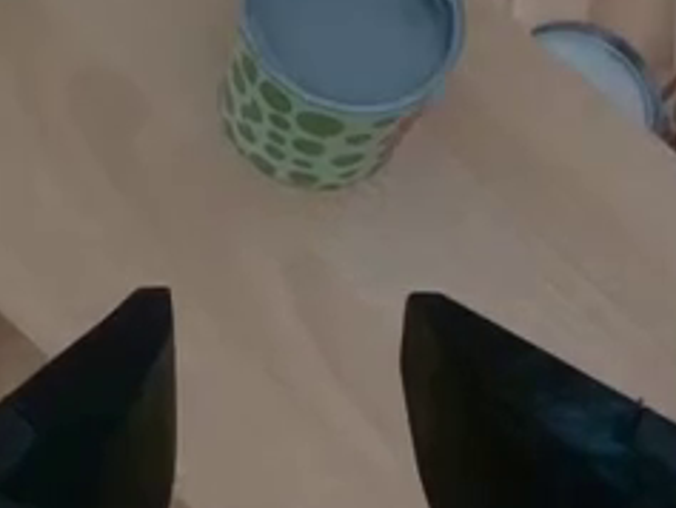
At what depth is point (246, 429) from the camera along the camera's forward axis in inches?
10.63

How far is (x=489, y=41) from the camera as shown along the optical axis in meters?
0.327

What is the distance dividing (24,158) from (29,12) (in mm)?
54

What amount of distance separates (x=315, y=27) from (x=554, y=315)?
119 mm

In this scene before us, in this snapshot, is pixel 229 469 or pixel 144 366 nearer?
pixel 144 366

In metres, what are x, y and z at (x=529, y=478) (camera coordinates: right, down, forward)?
(0.015, 0.018, 0.079)

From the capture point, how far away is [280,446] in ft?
0.888

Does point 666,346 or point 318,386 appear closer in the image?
point 318,386

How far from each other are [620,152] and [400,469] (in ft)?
0.433

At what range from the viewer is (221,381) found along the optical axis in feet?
0.895

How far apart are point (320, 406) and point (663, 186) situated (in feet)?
0.457

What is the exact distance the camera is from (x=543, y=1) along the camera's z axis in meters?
0.515

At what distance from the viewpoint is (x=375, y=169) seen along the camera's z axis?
29.4 cm

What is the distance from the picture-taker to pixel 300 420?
0.274 meters

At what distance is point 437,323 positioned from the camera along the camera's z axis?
3.89 inches

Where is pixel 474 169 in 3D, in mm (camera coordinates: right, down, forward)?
(44, -28, 311)

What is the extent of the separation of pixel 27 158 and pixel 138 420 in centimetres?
22.4

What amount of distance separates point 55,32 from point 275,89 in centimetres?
9.5

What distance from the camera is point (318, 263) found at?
289 millimetres

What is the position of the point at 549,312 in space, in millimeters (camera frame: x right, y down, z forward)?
(65, 18, 300)

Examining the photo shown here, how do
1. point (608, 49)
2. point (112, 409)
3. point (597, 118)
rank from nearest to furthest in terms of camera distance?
1. point (112, 409)
2. point (597, 118)
3. point (608, 49)

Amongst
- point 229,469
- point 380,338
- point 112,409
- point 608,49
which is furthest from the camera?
point 608,49

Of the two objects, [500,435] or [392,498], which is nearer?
[500,435]
